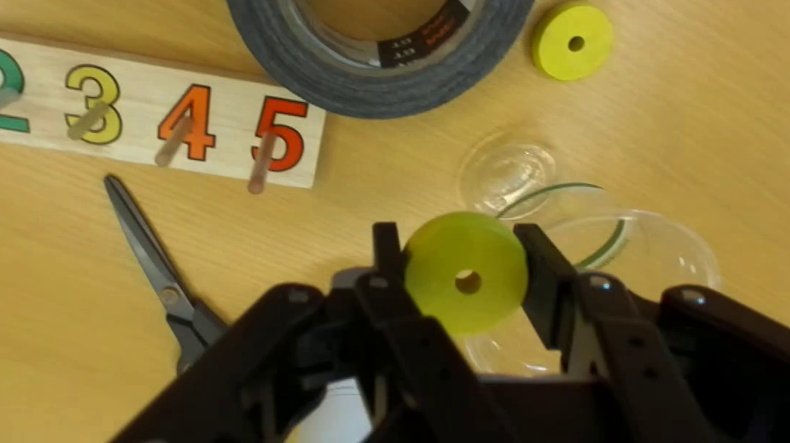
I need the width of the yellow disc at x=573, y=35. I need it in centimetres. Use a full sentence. The yellow disc at x=573, y=35 measures 3.7 cm across.
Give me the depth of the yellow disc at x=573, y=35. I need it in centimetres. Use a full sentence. In camera coordinates, the yellow disc at x=573, y=35 has a depth of 24.7 cm.
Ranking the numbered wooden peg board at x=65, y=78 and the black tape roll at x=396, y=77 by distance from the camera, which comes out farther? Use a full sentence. Of the numbered wooden peg board at x=65, y=78 and the black tape roll at x=396, y=77, the one farther from the camera is the numbered wooden peg board.
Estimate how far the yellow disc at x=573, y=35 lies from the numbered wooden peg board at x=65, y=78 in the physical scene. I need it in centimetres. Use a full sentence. In the real scene, the numbered wooden peg board at x=65, y=78 and the yellow disc at x=573, y=35 are separated by 24.0 cm, point to point.
